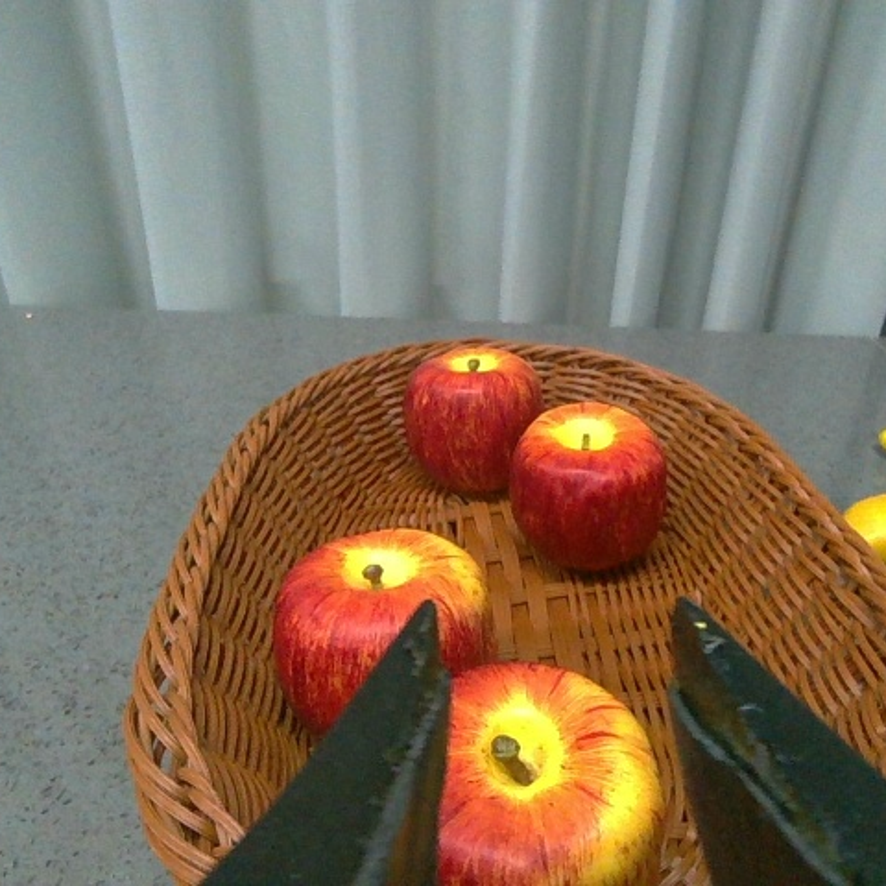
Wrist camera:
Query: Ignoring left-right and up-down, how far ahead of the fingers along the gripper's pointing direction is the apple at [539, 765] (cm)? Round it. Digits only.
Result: 4
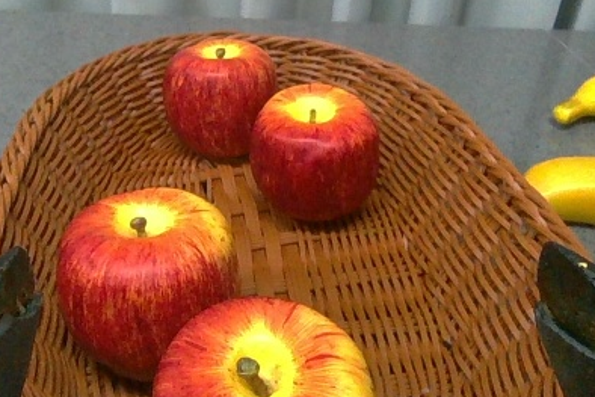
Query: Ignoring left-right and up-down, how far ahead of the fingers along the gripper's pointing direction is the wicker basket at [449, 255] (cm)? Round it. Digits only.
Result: 14
